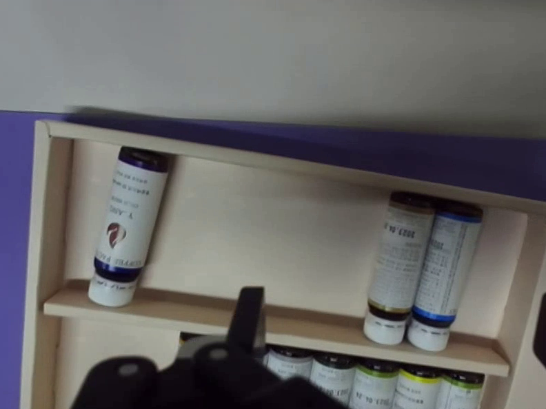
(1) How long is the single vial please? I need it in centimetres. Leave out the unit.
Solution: 8.0
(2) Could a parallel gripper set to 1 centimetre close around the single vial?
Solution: no
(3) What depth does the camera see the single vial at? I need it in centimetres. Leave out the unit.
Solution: 24.2
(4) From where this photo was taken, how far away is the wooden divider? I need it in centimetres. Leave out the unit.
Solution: 26.9
